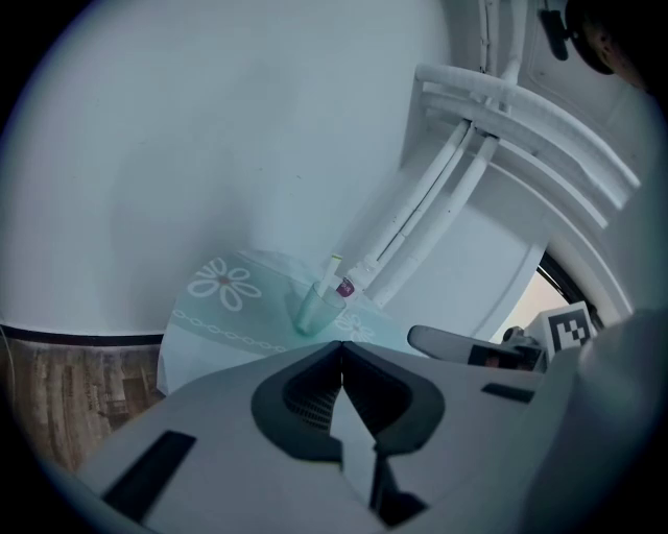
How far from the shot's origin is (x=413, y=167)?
3.090 feet

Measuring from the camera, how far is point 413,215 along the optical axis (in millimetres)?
750

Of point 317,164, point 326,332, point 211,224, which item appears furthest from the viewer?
point 317,164

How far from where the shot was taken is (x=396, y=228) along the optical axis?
0.786m

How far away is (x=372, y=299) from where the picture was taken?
0.805 meters

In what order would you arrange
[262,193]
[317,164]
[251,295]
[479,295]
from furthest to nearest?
1. [479,295]
2. [317,164]
3. [262,193]
4. [251,295]

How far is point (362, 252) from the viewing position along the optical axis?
101.7cm

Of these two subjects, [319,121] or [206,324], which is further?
[319,121]

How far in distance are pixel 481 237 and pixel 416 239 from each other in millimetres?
438

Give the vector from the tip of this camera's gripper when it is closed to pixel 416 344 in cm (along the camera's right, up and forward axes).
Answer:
(7.2, -2.3, 2.6)

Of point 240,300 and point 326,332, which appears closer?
point 240,300

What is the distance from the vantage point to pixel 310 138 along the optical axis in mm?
505

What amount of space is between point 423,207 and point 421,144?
67.4 centimetres

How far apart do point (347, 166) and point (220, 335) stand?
82.7 cm

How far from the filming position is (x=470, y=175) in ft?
2.004

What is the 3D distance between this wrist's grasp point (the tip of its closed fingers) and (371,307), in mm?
625

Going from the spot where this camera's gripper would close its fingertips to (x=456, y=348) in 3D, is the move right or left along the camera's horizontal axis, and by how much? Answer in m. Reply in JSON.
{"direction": "right", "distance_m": 0.098}

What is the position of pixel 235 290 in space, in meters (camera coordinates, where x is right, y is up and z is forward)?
(-0.201, -0.048, 0.283)

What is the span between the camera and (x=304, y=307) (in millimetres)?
288

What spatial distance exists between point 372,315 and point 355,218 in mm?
658

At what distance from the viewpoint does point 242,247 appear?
1.981 ft

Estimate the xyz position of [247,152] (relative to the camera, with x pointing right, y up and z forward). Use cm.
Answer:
(-28.5, 37.0, 40.5)

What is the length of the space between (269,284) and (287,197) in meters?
0.411

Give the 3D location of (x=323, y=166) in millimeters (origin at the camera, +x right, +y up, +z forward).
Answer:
(-57, 445, 626)

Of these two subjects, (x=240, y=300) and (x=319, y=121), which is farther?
(x=319, y=121)

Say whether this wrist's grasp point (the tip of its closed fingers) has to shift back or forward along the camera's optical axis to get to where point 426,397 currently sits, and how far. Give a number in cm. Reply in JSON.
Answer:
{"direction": "back", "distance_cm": 6.9}

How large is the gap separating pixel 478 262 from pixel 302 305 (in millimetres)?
980
